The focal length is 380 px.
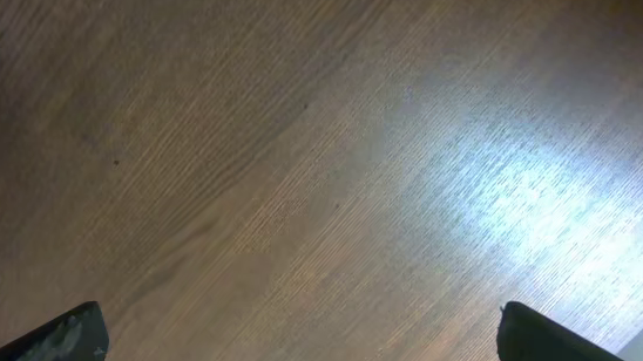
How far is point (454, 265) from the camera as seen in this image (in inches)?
12.82

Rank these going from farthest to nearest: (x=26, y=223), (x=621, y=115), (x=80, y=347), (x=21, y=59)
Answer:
(x=621, y=115) → (x=26, y=223) → (x=21, y=59) → (x=80, y=347)

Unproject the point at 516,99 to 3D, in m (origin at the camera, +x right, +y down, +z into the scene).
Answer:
(0.151, -0.063, 0.301)

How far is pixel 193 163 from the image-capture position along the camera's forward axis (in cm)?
27.6

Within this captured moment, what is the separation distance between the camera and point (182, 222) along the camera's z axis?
0.935ft

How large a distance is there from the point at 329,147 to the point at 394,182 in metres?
0.060

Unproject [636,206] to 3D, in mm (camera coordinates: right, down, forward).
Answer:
(272, 23, 337)

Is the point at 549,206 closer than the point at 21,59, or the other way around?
the point at 21,59

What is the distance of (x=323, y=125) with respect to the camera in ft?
0.933

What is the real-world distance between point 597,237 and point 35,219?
45.7cm

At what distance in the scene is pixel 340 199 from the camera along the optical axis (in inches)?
11.77

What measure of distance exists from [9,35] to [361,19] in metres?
0.238

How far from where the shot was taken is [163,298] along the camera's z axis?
0.971 feet

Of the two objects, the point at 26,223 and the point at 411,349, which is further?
the point at 411,349

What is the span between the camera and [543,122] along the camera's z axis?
1.012 feet

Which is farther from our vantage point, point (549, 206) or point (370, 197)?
point (549, 206)

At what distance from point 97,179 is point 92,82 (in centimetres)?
6.9

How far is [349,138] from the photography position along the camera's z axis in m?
0.289

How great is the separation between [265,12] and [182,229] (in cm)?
17.0

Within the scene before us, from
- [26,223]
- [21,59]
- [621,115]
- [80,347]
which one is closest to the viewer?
[80,347]

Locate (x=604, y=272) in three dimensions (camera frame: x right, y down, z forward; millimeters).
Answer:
(253, 82, 348)

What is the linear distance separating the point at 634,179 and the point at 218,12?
1.187 feet

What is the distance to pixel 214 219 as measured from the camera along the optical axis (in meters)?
0.288
